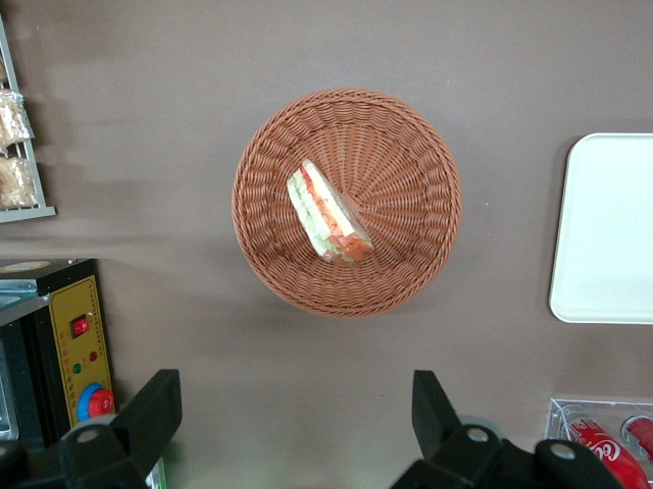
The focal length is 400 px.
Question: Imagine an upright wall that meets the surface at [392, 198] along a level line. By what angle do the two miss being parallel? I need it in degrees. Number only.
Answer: 88

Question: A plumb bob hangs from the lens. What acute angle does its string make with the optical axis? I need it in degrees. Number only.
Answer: 11

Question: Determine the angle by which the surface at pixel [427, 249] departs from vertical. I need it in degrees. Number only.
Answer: 28

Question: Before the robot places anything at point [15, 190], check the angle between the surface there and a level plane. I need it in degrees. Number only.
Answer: 17

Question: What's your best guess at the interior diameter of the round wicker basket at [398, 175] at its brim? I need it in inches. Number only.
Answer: 10.8

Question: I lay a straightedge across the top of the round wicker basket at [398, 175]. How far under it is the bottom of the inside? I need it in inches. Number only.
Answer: 1.8

